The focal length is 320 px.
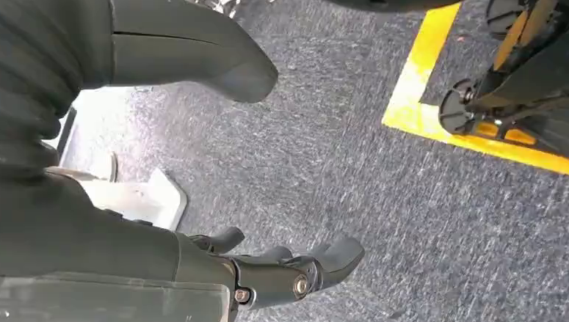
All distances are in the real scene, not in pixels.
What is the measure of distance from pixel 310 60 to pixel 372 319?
0.640 meters

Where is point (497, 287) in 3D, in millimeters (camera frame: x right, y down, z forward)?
(329, 197, 491)

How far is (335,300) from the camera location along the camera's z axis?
66.4 cm

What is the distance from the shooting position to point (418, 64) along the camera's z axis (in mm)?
656

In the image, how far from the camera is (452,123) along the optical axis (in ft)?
1.876

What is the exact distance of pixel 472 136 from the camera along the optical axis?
55.8 centimetres

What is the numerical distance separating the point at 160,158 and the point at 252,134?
56.8cm

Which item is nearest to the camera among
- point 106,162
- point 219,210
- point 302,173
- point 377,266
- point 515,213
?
point 515,213

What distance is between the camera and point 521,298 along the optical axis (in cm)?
47.1

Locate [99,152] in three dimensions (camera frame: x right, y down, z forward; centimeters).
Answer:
(-109.5, -4.8, 184.4)

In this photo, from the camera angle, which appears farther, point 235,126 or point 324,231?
point 235,126

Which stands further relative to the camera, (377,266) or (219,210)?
(219,210)

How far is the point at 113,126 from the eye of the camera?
1778 mm

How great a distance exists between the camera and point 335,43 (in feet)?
2.684

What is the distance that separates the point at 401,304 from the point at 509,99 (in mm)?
397

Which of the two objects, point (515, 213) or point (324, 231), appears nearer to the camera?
point (515, 213)

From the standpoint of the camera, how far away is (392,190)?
63.5cm

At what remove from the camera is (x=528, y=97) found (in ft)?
1.127

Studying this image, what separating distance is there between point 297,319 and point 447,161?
0.467 m

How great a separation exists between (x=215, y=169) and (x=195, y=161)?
0.425 feet

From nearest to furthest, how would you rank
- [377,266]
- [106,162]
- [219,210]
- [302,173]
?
[377,266]
[302,173]
[219,210]
[106,162]

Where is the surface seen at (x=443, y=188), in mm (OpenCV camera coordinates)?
(285, 49, 572)

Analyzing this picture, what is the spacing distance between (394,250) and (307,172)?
0.277 metres
